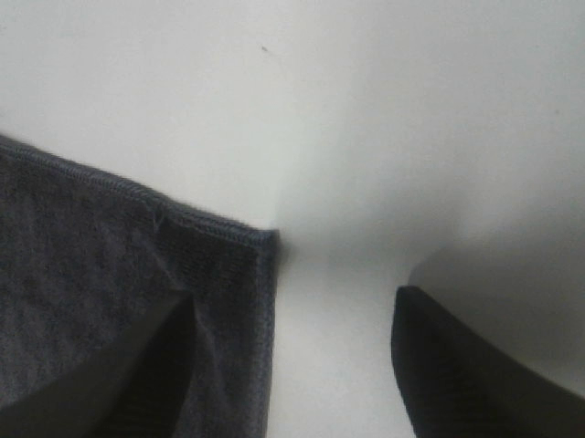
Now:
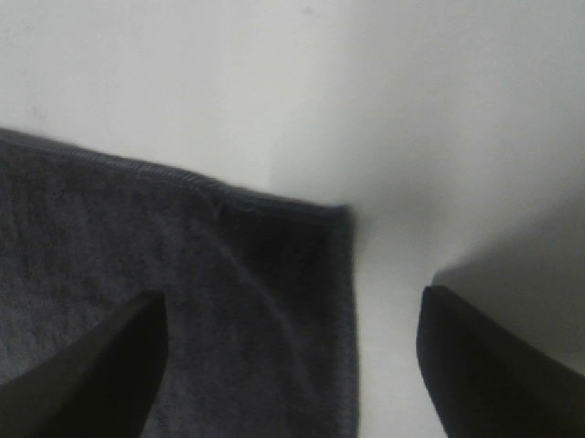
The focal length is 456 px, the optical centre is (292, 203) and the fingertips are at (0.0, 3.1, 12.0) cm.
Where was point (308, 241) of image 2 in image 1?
[239, 259]
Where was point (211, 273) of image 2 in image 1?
[146, 283]
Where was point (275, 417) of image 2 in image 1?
[191, 425]
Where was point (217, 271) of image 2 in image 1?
[152, 282]
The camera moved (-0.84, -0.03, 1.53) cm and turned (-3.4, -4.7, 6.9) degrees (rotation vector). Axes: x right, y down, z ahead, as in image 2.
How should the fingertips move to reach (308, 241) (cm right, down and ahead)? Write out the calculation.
Same point in image 1: (239, 259)
Lens distortion: small
Corrected for the turn = (239, 259) rotated by (3.4, 4.7, -6.9) degrees = (282, 235)
Parallax in x = 282 − 308 = -26 px
Pixels from centre = 282 − 292 = -10 px
Depth = (focal length × move right − pixels from centre × move ahead) / parallax = (456 × (-0.84) − (-10) × 1.53) / (-26) = (-383.04 − (-15.3)) / (-26) = -367.74 / (-26) = 14.1 cm
Right of the camera = (x − centre x) × depth / focal length = (308 − 292) × 14.1 / 456 = 0.5 cm
Down from the camera = (y − centre y) × depth / focal length = (241 − 203) × 14.1 / 456 = 1.2 cm
Offset = (right, down, depth) − fingertips = (0.5, 1.2, 14.1) − (0.0, 3.1, 12.0) = (0.5, -1.9, 2.1) cm
Between the fingers? no
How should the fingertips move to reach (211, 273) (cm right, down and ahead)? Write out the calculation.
Same point in image 1: (146, 283)
Lens distortion: small
Corrected for the turn = (146, 283) rotated by (3.4, 4.7, -6.9) degrees = (196, 268)
Parallax in x = 196 − 211 = -15 px
Pixels from centre = 196 − 292 = -96 px
Depth = (focal length × move right − pixels from centre × move ahead) / parallax = (456 × (-0.84) − (-96) × 1.53) / (-15) = (-383.04 − (-146.88)) / (-15) = -236.16 / (-15) = 15.7 cm
Right of the camera = (x − centre x) × depth / focal length = (211 − 292) × 15.7 / 456 = -2.8 cm
Down from the camera = (y − centre y) × depth / focal length = (273 − 203) × 15.7 / 456 = 2.4 cm
Offset = (right, down, depth) − fingertips = (-2.8, 2.4, 15.7) − (0.0, 3.1, 12.0) = (-2.8, -0.7, 3.7) cm
Between the fingers? no
